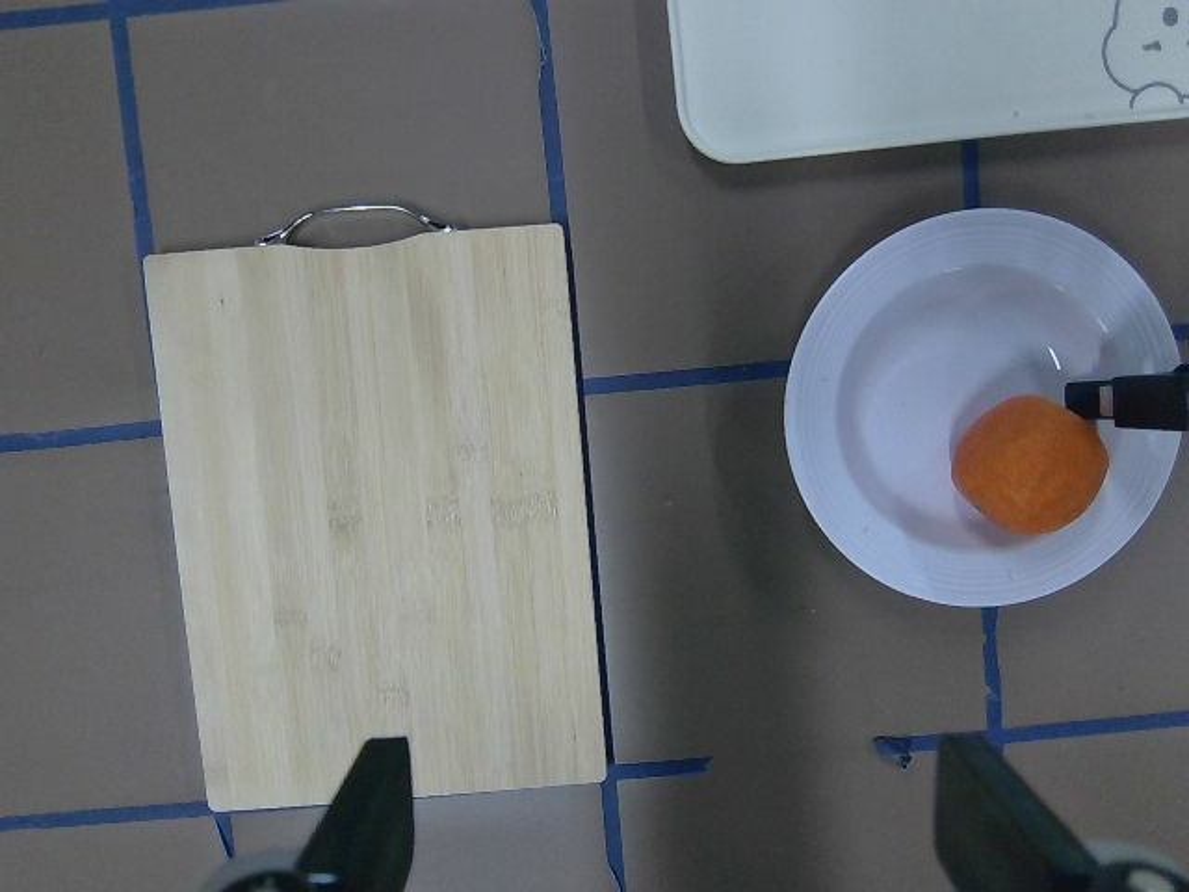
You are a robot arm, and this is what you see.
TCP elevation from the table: 14 in
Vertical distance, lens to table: 20 in
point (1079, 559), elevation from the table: 1 in
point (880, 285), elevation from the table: 1 in
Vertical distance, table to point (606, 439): 0 in
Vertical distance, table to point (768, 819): 0 in
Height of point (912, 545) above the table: 1 in
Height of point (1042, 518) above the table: 2 in
